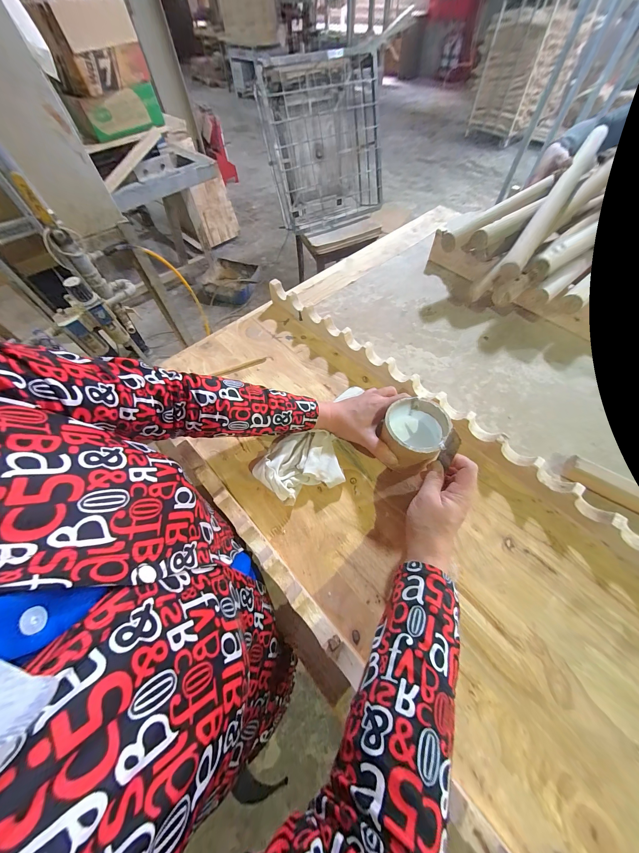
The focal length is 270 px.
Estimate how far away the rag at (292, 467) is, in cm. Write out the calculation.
Endpoints: (252, 475), (333, 440)
Real size ~ 12.6 cm
Apparent size = sqrt((333 - 252)**2 + (475 - 440)**2) = 88 px
Depth = focal length * real size / apparent size = 270 * 12.6 / 88 = 38.7 cm
